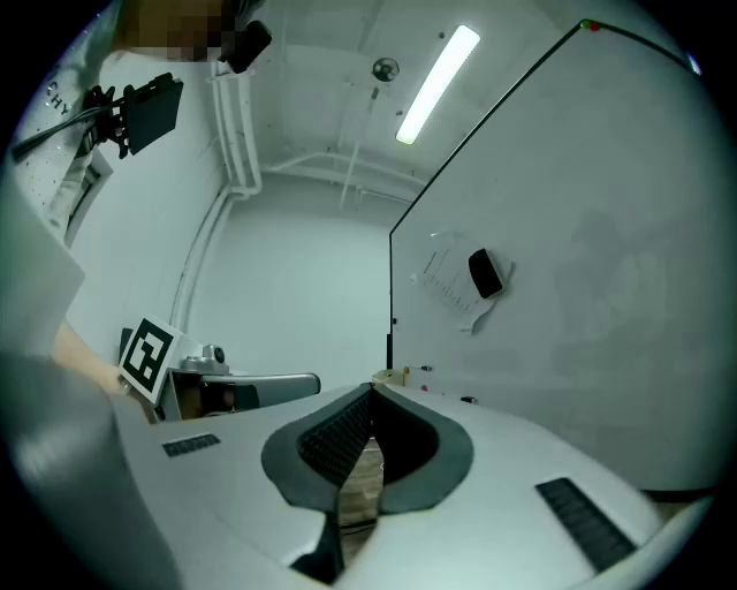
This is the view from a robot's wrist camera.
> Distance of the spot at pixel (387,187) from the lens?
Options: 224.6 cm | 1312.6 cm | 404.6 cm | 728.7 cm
224.6 cm
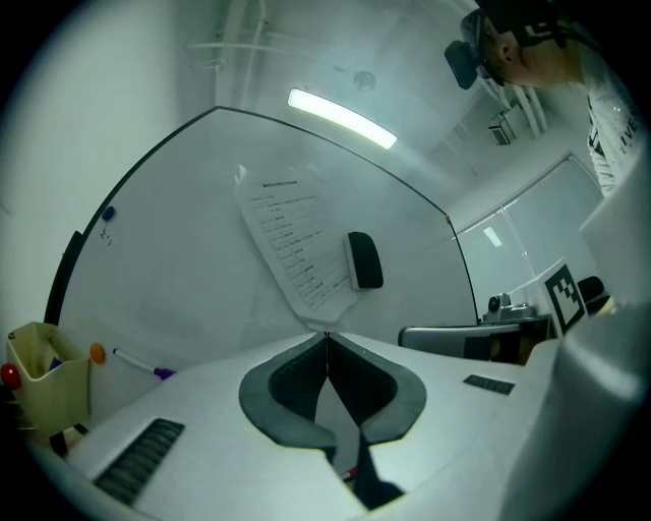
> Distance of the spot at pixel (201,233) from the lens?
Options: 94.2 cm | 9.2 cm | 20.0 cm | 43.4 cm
20.0 cm
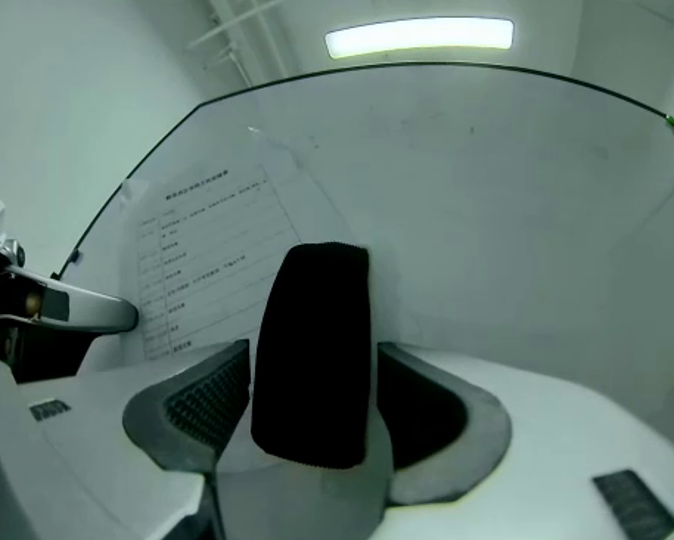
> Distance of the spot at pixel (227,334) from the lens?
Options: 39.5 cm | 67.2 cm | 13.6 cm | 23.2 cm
13.6 cm
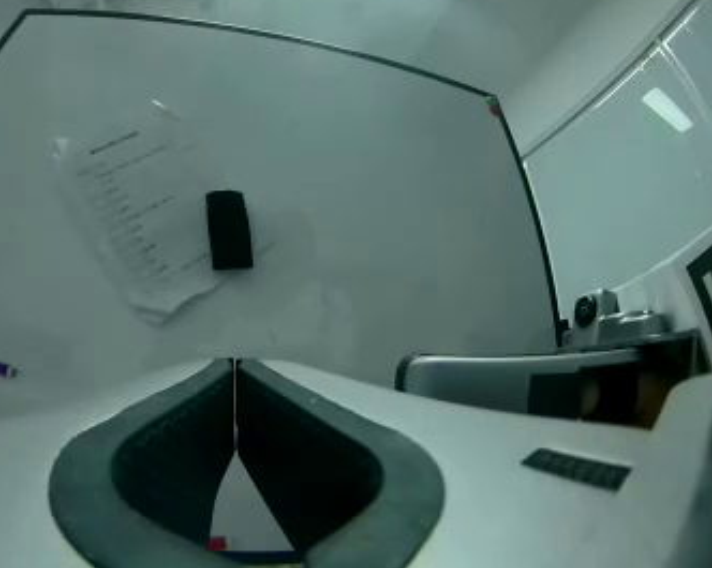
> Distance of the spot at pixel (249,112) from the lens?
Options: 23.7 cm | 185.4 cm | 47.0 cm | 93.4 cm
47.0 cm
